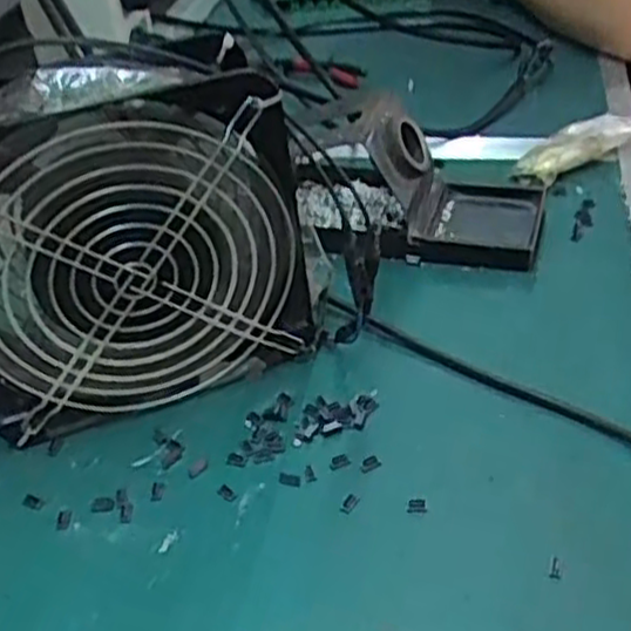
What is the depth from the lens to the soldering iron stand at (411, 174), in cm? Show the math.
Edge pixels: (296, 164), (545, 191)
True size parallel to the image plane ≈ 14.5 cm
Size in the image = √((545 − 296)² + (191 − 164)²) = 250 px
Focal length ≈ 850 px
Depth = focal length × true size ÷ size in the image = 850 × 14.5 ÷ 250 = 49.3 cm
